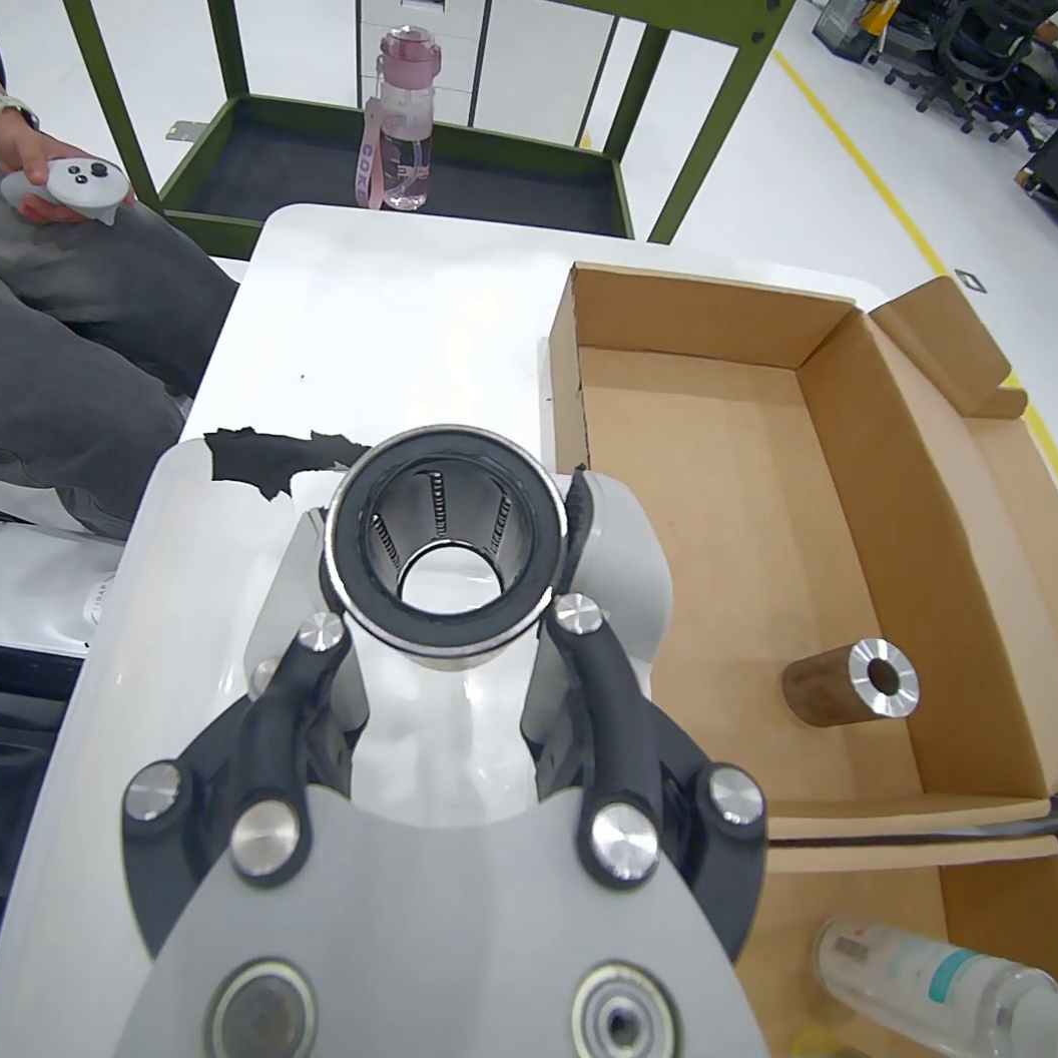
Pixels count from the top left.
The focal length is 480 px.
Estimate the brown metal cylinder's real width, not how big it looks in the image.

3.8 centimeters

